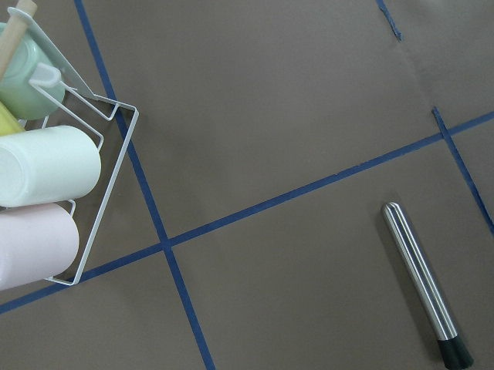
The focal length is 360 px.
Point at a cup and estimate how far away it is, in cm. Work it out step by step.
Location: (50, 165)
Edge pixels: (42, 129), (53, 201)
Size in pixels = √((53 - 42)² + (201 - 129)²) = 73 px
Real size ≈ 6.6 cm
Distance = focal length · real size / size in pixels = 360 · 6.6 / 73 = 32.5 cm
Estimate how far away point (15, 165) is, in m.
0.28
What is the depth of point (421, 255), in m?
0.45
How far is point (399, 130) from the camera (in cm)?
48.4
